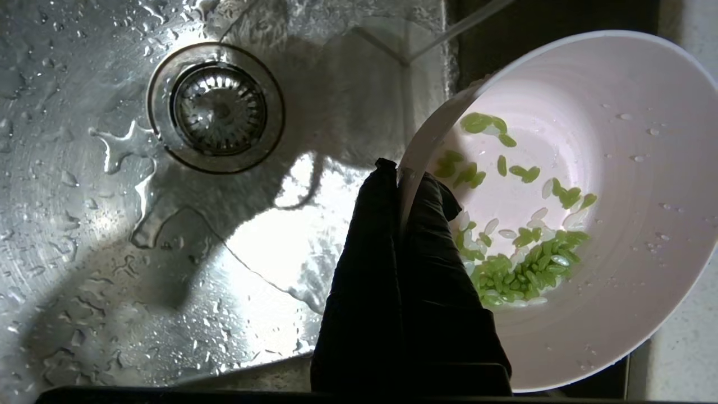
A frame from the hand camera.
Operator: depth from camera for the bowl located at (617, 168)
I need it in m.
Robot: The bowl located at (617, 168) sits about 0.155 metres away.
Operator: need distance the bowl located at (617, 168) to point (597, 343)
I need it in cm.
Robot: Looks like 7.4 centimetres.
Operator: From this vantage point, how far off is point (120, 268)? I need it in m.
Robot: It's 0.341 metres away.
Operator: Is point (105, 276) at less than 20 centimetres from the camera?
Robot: no
